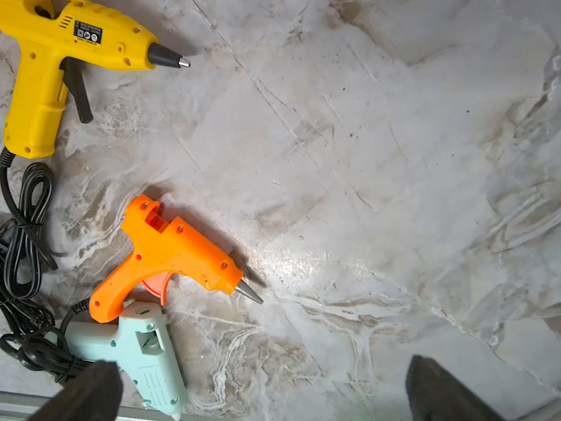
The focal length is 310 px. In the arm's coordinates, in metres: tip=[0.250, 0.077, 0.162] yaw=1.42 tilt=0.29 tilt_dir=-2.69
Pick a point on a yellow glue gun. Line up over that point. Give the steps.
Yellow glue gun: pixel (90, 33)
Going straight down, the gripper lands at: (298, 223)
Error right in the image ≈ -0.137 m
Error up in the image ≈ 0.123 m
Image right, in the arm's axes = (cos(yaw), sin(yaw)) = (cos(1.42), sin(1.42)) = (0.150, 0.989)
Image up, in the arm's axes = (-sin(yaw), cos(yaw)) = (-0.989, 0.150)
Move = error right · image right + error up · image up = -0.137 · (0.150, 0.989) + 0.123 · (-0.989, 0.150) = (-0.142, -0.117) m
Target = tip + move = (0.250, 0.077) + (-0.142, -0.117) = (0.108, -0.040) m
Length of the move = √((-0.142)² + (-0.117)²) = 0.184 m
Lined up before the move (within 0.02 m)? 0.184 ≥ 0.02, so no
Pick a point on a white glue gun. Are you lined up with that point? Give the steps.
White glue gun: pixel (133, 343)
Going straight down, the gripper lands at: (298, 223)
Error right in the image ≈ -0.135 m
Error up in the image ≈ -0.100 m
Image right, in the arm's axes = (cos(yaw), sin(yaw)) = (cos(1.42), sin(1.42)) = (0.150, 0.989)
Image up, in the arm's axes = (-sin(yaw), cos(yaw)) = (-0.989, 0.150)
Move = error right · image right + error up · image up = -0.135 · (0.150, 0.989) + (-0.100) · (-0.989, 0.150) = (0.079, -0.149) m
Target = tip + move = (0.250, 0.077) + (0.079, -0.149) = (0.329, -0.072) m
Length of the move = √(0.079² + (-0.149)²) = 0.169 m
Lined up (within 0.02 m)? 0.169 ≥ 0.02, so no
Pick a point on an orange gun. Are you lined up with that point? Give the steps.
Orange gun: pixel (172, 250)
Going straight down, the gripper lands at: (298, 223)
Error right in the image ≈ -0.094 m
Error up in the image ≈ -0.018 m
Image right, in the arm's axes = (cos(yaw), sin(yaw)) = (cos(1.42), sin(1.42)) = (0.150, 0.989)
Image up, in the arm's axes = (-sin(yaw), cos(yaw)) = (-0.989, 0.150)
Move = error right · image right + error up · image up = -0.094 · (0.150, 0.989) + (-0.018) · (-0.989, 0.150) = (0.004, -0.096) m
Target = tip + move = (0.250, 0.077) + (0.004, -0.096) = (0.254, -0.019) m
Length of the move = √(0.004² + (-0.096)²) = 0.096 m
Lined up (within 0.02 m)? 0.096 ≥ 0.02, so no
